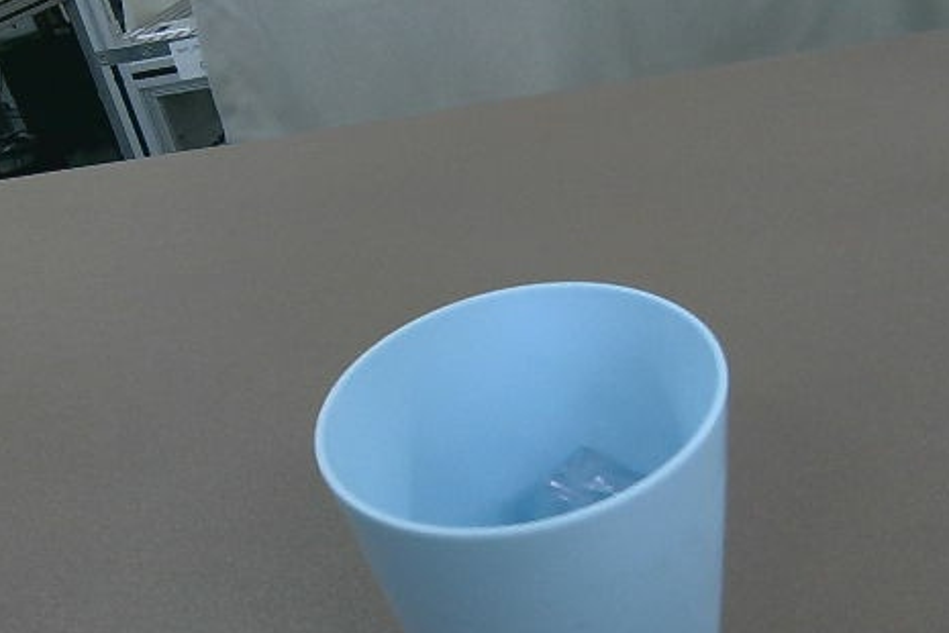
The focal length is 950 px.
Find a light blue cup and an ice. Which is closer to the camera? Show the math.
Light blue cup: pixel (558, 629), depth ≈ 15.8 cm
Ice: pixel (590, 476), depth ≈ 21.5 cm
Compare the depths: 15.8 < 21.5
Answer: light blue cup
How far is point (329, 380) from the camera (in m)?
0.347
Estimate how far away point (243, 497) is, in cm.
29.6
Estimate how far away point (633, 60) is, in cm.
115.3
